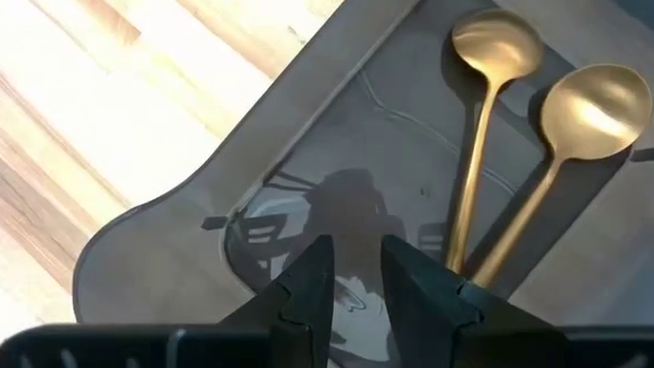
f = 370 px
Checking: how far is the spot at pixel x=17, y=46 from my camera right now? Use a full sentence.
From the lens, the spot at pixel x=17, y=46 is about 18.2 centimeters away.

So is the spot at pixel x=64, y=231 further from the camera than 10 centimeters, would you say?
Yes

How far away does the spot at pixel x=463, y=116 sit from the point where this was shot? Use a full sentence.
The distance from the camera to the spot at pixel x=463, y=116 is 16.6 centimeters.

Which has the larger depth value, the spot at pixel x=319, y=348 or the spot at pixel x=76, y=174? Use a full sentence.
Of the two, the spot at pixel x=319, y=348 and the spot at pixel x=76, y=174, the farther is the spot at pixel x=76, y=174.

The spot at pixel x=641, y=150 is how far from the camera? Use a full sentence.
From the lens, the spot at pixel x=641, y=150 is about 15.9 centimeters away.

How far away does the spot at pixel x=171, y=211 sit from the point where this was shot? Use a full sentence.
The range from the camera to the spot at pixel x=171, y=211 is 17.3 centimeters.

